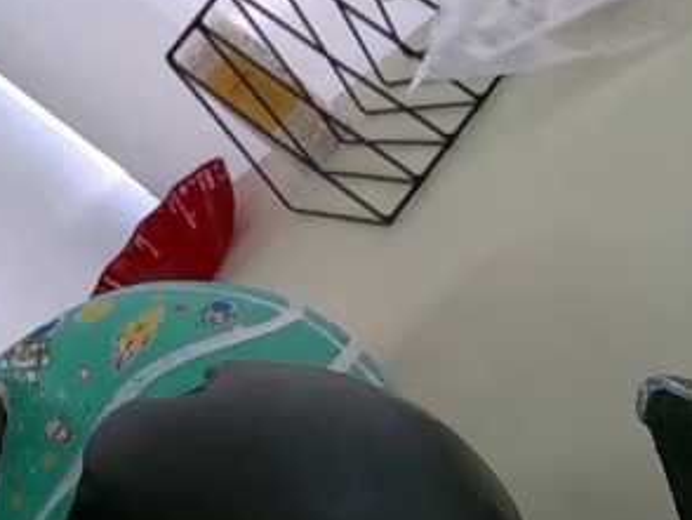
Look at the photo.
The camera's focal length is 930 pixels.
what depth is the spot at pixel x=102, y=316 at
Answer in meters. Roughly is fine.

approx. 0.29m

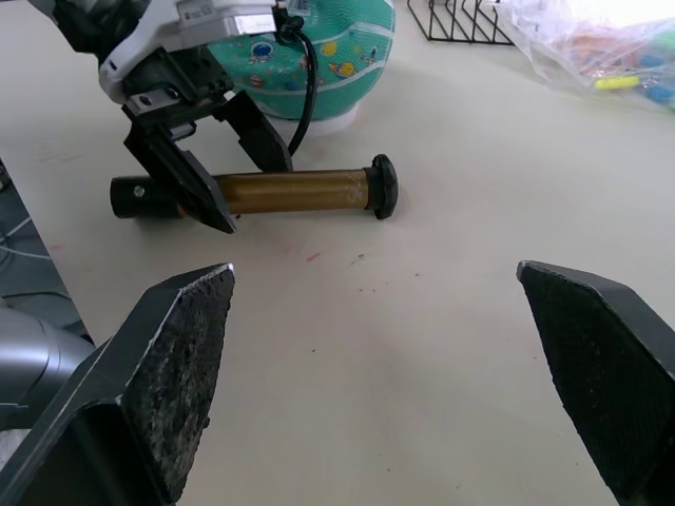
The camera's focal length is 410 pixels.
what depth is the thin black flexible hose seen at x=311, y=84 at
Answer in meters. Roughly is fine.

approx. 0.30m

